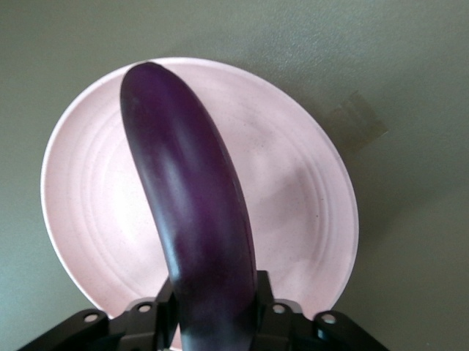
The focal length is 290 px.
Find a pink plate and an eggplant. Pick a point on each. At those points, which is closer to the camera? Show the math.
Pink plate: at (292, 173), depth: about 17.1 cm
Eggplant: at (185, 166), depth: about 10.1 cm
Depths: 10.1 < 17.1
Answer: eggplant
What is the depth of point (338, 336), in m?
0.10
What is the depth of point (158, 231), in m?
0.11
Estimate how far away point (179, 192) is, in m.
0.10
